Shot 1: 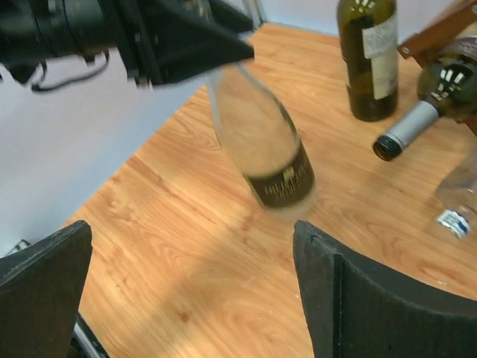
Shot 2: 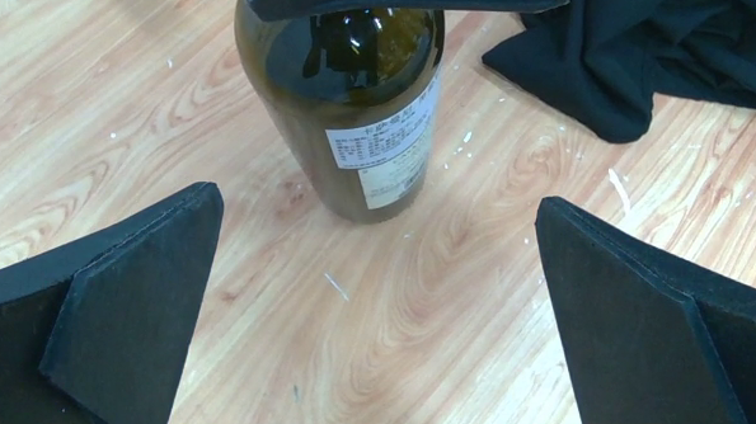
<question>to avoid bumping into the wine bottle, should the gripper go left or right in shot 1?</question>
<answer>left</answer>
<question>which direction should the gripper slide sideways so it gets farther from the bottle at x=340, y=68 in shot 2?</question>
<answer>right</answer>
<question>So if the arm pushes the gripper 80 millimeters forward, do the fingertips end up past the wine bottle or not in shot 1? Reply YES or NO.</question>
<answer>NO.</answer>
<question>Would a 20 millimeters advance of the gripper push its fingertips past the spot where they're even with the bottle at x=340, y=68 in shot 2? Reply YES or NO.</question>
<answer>NO.</answer>
